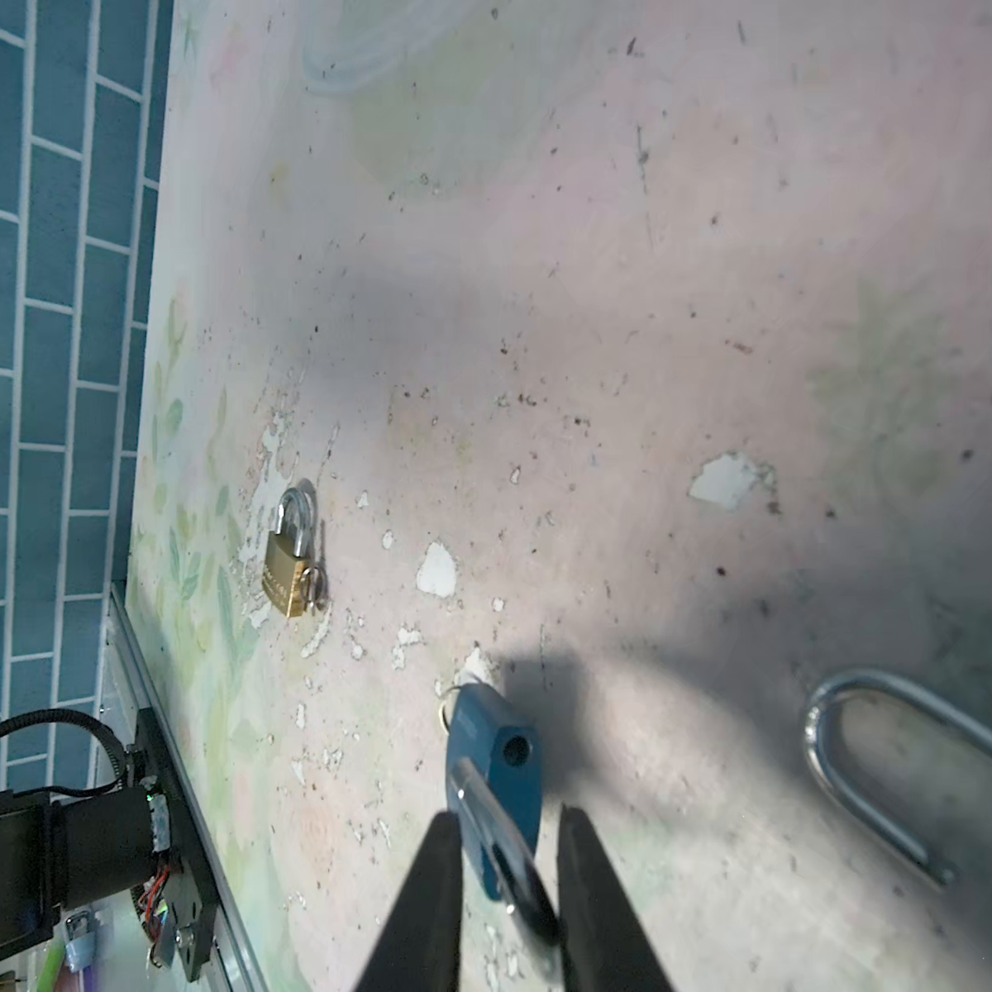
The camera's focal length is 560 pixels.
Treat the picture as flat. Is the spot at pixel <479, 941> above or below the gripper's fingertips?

below

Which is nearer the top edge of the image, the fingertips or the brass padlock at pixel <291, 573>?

the brass padlock at pixel <291, 573>

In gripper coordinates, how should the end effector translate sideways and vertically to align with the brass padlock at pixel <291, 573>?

left: 3.6 inches, down: 1.8 inches

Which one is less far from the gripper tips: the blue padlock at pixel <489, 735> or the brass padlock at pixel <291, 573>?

the blue padlock

